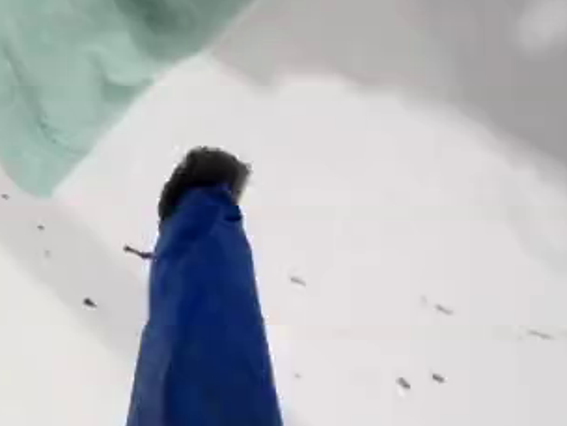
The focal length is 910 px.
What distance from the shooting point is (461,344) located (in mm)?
203

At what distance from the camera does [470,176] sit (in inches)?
7.10

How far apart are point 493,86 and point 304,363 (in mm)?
87

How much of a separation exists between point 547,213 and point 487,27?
0.123 feet

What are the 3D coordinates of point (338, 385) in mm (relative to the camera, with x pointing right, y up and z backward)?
(13, -42, -225)

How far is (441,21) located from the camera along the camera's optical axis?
16.6 cm

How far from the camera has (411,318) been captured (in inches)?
8.04

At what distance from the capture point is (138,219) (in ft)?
0.73

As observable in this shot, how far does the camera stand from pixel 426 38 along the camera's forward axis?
169mm

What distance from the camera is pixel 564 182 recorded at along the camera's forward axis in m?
0.17

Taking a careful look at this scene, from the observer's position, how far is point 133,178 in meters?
0.21

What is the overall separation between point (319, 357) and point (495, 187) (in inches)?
2.59

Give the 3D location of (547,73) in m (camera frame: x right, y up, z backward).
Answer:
(0.044, 0.023, -0.164)

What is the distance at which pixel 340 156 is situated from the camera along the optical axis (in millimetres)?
189

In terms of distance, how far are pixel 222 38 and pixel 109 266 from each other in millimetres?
77

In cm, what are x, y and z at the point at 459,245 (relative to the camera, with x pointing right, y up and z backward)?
(3.5, -0.7, -18.9)

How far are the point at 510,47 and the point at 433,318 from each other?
0.06 meters
